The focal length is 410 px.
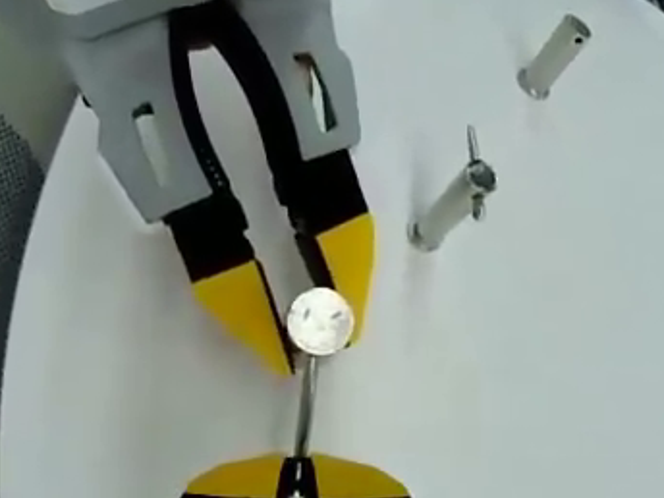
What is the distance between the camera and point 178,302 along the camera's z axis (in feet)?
0.56

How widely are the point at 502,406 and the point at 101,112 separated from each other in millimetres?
199

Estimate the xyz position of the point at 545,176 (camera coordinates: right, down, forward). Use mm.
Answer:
(128, -45, 220)

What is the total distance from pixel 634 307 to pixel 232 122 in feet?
0.85

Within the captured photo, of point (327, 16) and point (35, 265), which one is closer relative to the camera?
point (327, 16)

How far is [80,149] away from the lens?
0.614 ft

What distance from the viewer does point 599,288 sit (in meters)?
0.20

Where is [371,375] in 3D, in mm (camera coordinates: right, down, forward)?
(18, 54, 172)

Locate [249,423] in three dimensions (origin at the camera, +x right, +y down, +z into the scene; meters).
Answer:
(-0.033, 0.073, 0.159)

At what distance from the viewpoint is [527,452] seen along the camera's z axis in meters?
0.17

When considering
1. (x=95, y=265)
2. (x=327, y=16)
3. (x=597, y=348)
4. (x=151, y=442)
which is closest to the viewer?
(x=327, y=16)

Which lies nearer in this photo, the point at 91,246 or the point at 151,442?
the point at 151,442

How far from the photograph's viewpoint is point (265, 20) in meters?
0.10

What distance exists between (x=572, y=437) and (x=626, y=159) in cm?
19.8

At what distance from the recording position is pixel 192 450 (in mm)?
152

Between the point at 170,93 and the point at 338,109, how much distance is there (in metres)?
0.05

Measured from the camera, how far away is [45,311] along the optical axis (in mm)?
159

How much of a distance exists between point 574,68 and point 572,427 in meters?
0.26

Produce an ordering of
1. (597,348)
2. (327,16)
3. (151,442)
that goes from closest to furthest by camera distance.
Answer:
(327,16) → (151,442) → (597,348)

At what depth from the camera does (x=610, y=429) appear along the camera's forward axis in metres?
0.18

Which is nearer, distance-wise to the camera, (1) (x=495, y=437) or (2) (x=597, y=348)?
(1) (x=495, y=437)

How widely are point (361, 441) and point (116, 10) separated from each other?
17.5cm

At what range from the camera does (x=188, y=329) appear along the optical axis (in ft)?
0.55
